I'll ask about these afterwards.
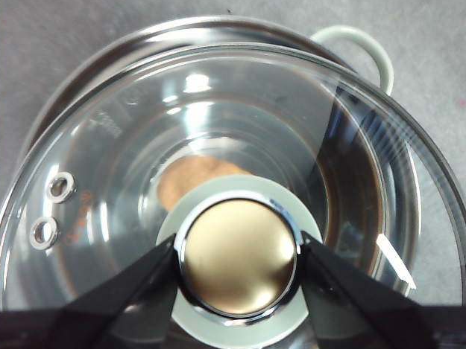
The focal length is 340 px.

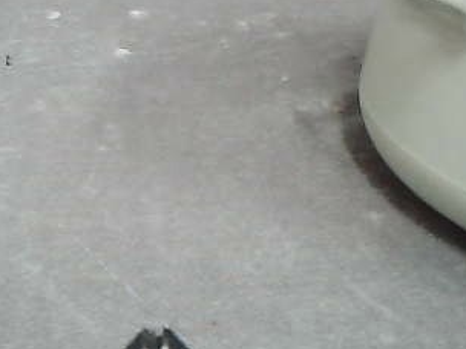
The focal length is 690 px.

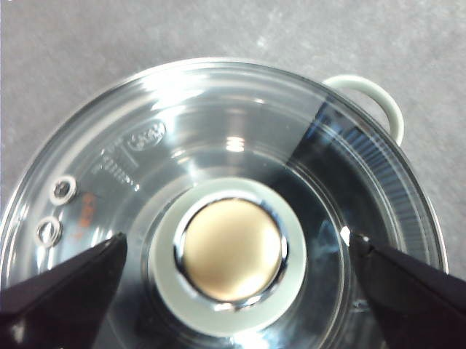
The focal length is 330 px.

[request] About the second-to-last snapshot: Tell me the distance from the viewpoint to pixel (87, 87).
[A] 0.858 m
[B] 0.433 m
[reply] [B] 0.433 m
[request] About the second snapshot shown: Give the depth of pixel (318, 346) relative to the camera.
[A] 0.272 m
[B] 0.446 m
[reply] [A] 0.272 m
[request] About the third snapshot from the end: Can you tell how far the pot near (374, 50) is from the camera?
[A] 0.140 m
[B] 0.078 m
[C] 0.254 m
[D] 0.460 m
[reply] [C] 0.254 m
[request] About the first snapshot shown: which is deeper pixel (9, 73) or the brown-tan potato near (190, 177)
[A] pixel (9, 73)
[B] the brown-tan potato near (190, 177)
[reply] [A] pixel (9, 73)
